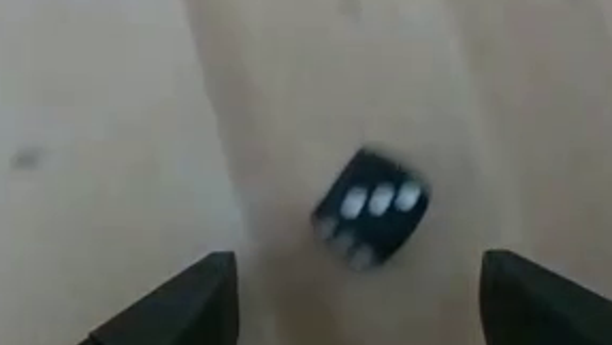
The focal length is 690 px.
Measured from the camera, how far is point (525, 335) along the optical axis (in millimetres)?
91

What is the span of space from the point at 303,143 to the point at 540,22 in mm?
51

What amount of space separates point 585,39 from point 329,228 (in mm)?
62

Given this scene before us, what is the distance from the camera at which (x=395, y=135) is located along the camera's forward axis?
0.118 m

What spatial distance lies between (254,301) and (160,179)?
2.4 centimetres

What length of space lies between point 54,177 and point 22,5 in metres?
0.029

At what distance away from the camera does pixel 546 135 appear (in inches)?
4.84

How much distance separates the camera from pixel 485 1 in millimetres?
126

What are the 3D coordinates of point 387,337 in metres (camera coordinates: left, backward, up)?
(-0.013, -0.111, -0.026)

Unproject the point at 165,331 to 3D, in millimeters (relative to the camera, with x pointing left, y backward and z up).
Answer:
(15, -76, -17)

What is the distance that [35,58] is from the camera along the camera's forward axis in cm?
11.1

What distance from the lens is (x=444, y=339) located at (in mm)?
113

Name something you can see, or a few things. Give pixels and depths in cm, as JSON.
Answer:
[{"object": "small black die", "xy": [374, 209], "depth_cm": 10.8}]

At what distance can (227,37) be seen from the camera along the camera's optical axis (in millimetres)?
117

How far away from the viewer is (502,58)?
12.4 cm
